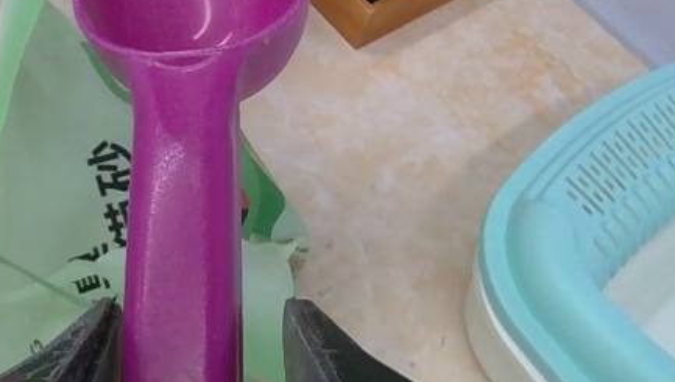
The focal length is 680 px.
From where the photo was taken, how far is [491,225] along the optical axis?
430 mm

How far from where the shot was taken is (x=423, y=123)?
589 millimetres

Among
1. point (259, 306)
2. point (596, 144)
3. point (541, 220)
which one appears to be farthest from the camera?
point (596, 144)

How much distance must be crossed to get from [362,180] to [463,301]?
0.121 meters

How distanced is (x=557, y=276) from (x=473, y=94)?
0.845 ft

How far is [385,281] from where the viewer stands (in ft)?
1.674

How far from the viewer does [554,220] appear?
0.413m

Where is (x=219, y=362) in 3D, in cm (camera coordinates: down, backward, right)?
(2.9, -11.2, -2.0)

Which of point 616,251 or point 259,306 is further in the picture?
point 616,251

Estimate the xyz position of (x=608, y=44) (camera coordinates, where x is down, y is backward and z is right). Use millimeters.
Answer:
(-136, -682, 248)

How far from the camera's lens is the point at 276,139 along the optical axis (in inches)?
21.61

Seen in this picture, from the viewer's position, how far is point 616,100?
0.501 metres

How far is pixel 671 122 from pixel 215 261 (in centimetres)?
44.9

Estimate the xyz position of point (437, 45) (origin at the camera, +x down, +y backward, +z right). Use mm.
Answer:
(-130, -637, 87)

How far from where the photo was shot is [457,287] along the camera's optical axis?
52.1 centimetres

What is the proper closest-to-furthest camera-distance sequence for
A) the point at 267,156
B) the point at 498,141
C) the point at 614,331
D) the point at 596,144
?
1. the point at 614,331
2. the point at 596,144
3. the point at 267,156
4. the point at 498,141

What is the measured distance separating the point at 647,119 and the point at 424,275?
181 millimetres

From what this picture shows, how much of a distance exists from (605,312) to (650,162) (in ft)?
0.438

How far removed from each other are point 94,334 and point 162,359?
14mm

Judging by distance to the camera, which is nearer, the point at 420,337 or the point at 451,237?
the point at 420,337

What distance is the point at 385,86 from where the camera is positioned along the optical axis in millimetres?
601

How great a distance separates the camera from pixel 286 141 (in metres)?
0.551

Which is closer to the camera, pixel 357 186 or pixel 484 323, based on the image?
pixel 484 323
